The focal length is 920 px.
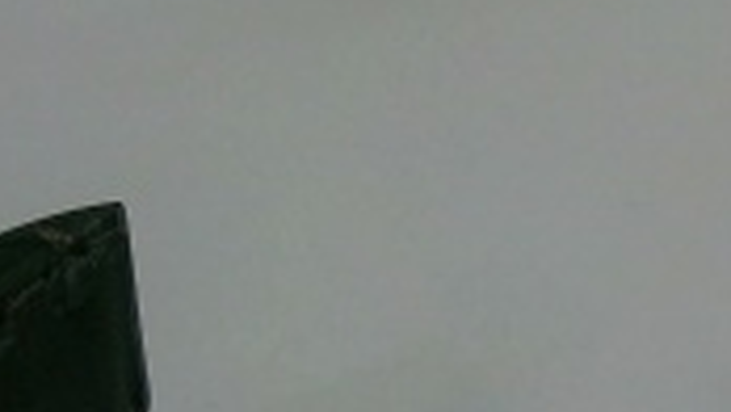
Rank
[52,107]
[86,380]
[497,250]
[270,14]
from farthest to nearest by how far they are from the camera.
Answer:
[270,14] → [52,107] → [497,250] → [86,380]

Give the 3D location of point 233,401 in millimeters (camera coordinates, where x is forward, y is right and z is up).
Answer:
(194, -26, -40)

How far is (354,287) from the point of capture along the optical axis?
0.699ft

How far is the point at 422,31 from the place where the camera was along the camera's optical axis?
0.292 m

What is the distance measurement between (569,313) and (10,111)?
0.583ft

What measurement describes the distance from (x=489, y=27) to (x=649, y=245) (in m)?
0.107

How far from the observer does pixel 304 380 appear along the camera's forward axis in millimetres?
195

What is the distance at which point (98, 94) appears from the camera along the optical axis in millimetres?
285

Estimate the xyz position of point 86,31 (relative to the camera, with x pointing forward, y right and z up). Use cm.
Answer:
(31.4, -8.9, 5.7)

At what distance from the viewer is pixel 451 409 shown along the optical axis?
0.184 m

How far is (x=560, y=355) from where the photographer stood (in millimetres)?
190

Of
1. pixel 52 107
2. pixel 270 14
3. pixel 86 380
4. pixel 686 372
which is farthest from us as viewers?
pixel 270 14

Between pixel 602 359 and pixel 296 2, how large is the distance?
0.177 m

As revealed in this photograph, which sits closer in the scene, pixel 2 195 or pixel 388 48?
pixel 2 195

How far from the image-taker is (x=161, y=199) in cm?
24.5

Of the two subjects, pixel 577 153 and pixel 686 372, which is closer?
pixel 686 372

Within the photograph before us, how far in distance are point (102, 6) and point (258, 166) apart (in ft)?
0.366

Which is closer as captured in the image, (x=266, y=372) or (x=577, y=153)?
(x=266, y=372)

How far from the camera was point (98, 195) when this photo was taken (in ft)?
0.820

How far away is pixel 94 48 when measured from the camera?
1.003ft

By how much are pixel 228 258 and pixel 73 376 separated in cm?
14.5

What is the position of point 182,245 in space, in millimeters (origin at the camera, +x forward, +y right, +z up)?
(231, -43, -10)
